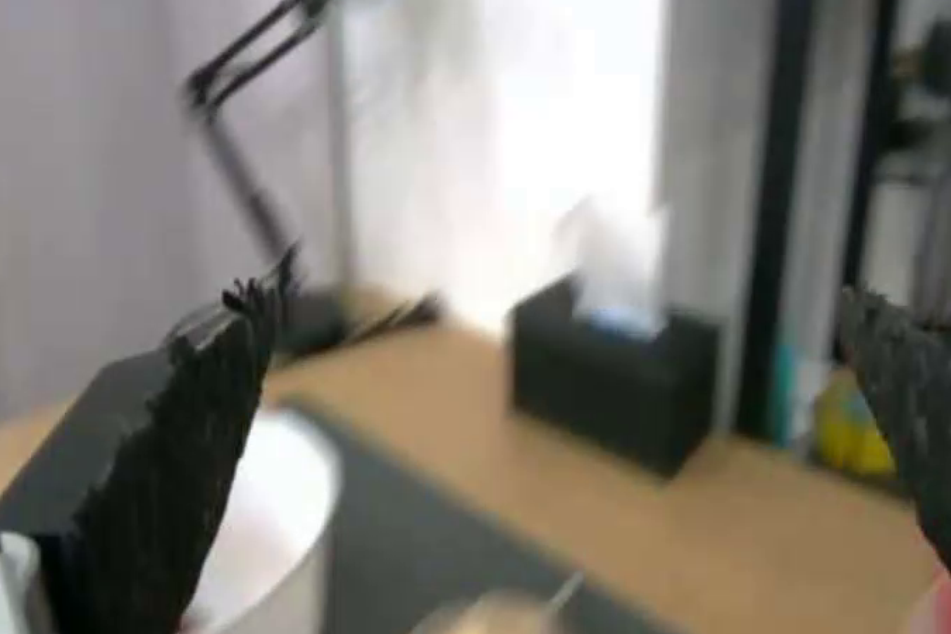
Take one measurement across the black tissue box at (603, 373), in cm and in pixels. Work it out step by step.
Actual size ~ 22.0 cm
Edges: (511, 345), (712, 407)
Size in pixels = sqrt((712 - 511)**2 + (407 - 345)**2) = 210 px
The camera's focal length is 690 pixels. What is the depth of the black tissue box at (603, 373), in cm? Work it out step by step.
Depth = focal length * actual size / size in pixels = 690 * 22.0 / 210 = 72.3 cm
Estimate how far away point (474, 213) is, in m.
0.93
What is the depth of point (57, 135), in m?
1.05
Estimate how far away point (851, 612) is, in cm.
55.0
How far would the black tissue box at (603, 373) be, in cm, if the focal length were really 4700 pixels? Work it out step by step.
Depth = focal length * actual size / size in pixels = 4700 * 22.0 / 210 = 492.4 cm
